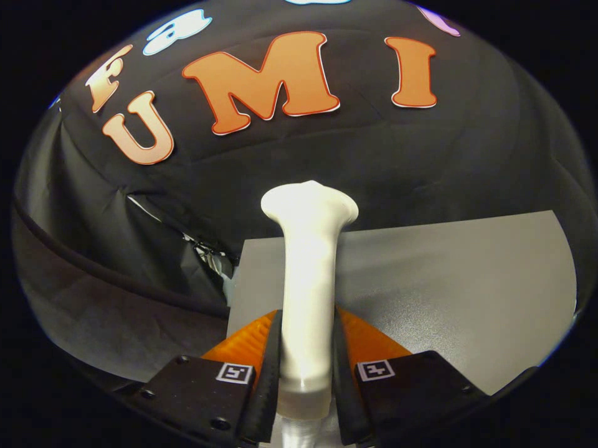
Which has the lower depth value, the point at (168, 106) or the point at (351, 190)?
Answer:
The point at (168, 106).
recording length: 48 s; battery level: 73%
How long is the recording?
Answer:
48 seconds
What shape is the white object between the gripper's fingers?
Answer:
It is a long, upright column that flares out into a wider, rounded top.
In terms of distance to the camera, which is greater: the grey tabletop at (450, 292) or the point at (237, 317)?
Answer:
The point at (237, 317).
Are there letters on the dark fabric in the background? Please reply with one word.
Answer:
Yes
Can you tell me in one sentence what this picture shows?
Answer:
A gripper with orange and black fingers holds a white object with a flared top above a grey surface, in front of black fabric with colourful letters on it.
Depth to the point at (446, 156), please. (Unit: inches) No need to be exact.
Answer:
24 inches.
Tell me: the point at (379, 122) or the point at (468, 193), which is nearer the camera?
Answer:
The point at (379, 122).
